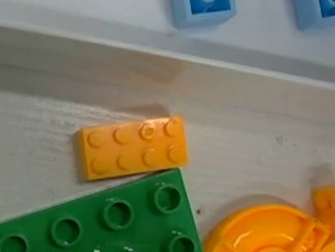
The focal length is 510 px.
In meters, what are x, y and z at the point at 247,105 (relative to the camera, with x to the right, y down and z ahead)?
(0.026, -0.006, 0.174)

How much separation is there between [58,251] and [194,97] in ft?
0.214

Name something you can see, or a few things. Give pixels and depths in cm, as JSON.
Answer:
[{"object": "flat green plastic brick", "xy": [90, 248], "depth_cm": 14.5}]

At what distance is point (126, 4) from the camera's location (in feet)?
0.541

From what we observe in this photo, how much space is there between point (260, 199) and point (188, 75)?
5.6 cm

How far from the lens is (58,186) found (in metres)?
0.155

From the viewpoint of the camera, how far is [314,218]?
18.0cm

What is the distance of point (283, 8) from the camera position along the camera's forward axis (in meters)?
0.181

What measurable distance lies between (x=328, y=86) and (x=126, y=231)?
6.9 cm

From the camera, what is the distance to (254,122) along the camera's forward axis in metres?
0.178

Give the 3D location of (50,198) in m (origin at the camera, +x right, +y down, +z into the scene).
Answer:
(-0.036, 0.022, 0.153)

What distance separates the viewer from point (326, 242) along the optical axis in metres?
0.175

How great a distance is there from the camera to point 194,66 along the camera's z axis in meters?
0.134

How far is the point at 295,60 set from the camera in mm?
181

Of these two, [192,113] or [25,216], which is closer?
[25,216]

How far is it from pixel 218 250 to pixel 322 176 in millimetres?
49

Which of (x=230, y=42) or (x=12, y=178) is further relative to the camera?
(x=230, y=42)
